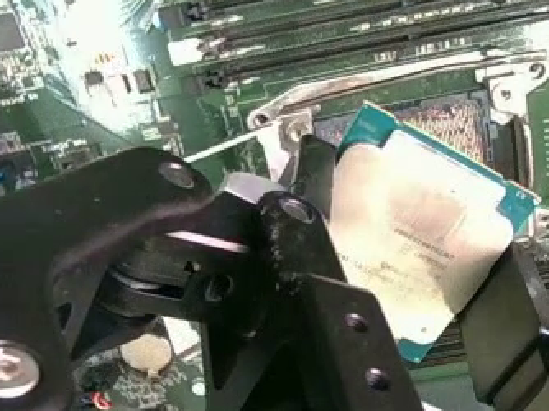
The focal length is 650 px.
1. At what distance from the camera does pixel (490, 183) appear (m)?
0.137 meters
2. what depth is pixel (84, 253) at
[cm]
8.5 centimeters
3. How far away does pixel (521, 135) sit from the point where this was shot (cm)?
22.0 centimeters
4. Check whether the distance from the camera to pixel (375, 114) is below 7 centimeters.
no
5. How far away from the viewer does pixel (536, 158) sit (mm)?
224 millimeters
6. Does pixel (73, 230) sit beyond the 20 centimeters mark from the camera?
no
